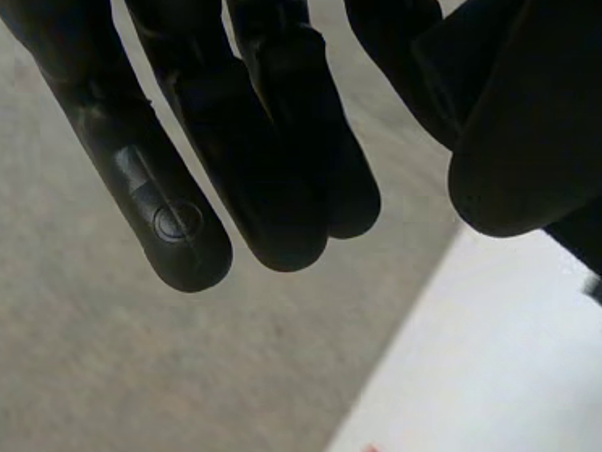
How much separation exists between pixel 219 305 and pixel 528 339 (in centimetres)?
29.6

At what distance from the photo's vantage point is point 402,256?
0.612 m

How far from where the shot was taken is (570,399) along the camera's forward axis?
0.311 m

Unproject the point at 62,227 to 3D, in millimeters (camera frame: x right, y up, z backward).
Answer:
(-204, -2, -565)

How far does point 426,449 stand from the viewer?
0.417 metres

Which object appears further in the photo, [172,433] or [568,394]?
[172,433]

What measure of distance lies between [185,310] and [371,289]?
175 millimetres

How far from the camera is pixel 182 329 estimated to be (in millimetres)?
580

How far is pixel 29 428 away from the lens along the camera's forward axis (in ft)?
1.836

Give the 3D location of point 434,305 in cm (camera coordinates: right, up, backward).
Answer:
(12.1, -7.2, -56.4)

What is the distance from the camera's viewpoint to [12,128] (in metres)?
0.560

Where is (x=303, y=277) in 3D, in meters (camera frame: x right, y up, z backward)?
(0.003, -0.049, -0.597)

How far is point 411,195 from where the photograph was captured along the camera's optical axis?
0.614 metres

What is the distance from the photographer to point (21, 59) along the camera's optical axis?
56.2 cm

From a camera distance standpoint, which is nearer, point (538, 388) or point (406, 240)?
point (538, 388)

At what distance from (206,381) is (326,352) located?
114 millimetres

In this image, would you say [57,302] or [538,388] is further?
[57,302]

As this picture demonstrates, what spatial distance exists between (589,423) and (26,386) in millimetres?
466

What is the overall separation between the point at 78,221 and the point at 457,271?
1.098 ft

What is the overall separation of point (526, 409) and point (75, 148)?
42.6cm

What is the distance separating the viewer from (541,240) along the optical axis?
0.445 m
